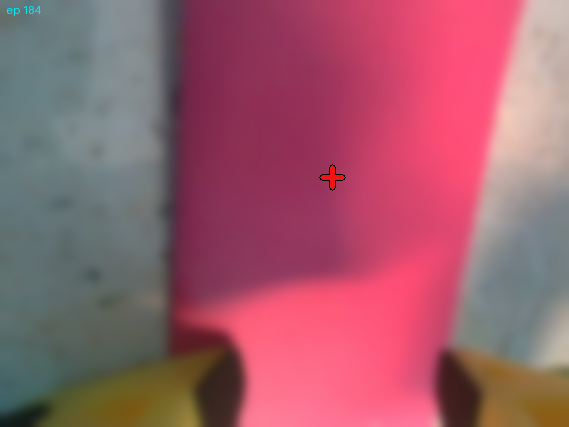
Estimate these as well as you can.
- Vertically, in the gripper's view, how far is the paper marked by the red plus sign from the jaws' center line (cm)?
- Up 4.0cm
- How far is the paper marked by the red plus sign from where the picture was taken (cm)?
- Around 9.1cm
